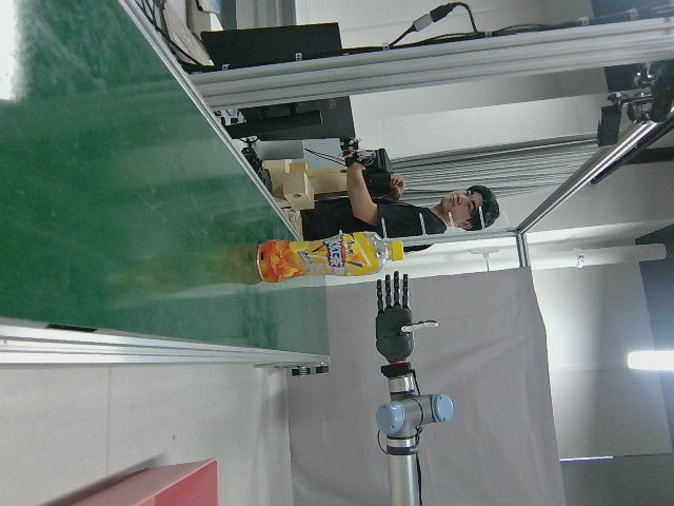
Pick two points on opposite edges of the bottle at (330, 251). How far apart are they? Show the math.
True span ~ 5.8 cm
Edges: (329, 238), (332, 274)
Apparent span = sqrt((332 - 329)**2 + (274 - 238)**2) = 36 px
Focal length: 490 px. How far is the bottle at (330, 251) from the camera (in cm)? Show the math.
Depth = focal length * true span / apparent span = 490 * 5.8 / 36 = 78.9 cm
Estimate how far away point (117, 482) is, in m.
0.666
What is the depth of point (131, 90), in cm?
37.1
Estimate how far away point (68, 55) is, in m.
0.295
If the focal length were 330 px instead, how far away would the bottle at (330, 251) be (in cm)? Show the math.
Depth = focal length * true span / apparent span = 330 * 5.8 / 36 = 53.2 cm
